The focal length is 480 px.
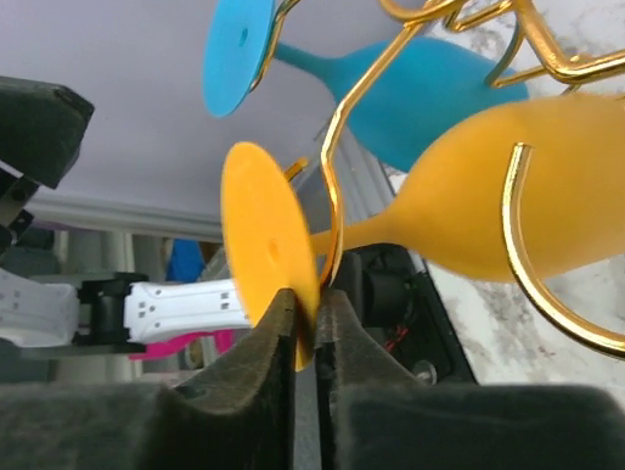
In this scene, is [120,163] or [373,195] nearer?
[373,195]

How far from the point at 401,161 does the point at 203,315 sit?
291 mm

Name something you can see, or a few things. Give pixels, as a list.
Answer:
- gold wire [338, 127]

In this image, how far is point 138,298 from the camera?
51.6 centimetres

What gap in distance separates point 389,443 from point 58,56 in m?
0.58

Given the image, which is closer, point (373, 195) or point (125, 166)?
point (373, 195)

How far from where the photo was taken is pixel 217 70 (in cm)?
23.0

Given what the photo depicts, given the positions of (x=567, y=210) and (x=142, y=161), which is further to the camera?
(x=142, y=161)

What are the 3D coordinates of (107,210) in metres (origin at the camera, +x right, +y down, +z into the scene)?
(-0.289, -0.035, 0.688)

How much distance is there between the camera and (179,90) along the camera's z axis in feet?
1.88

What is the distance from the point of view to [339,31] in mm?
555

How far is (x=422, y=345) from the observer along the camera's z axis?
0.49m

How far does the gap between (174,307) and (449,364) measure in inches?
11.15

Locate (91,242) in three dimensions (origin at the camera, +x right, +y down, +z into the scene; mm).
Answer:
(-960, 35, 2118)

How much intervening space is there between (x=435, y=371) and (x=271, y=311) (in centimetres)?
39.7

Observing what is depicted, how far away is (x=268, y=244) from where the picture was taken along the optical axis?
0.510 feet

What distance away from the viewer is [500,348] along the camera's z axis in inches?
16.64

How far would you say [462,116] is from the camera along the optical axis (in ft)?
0.84
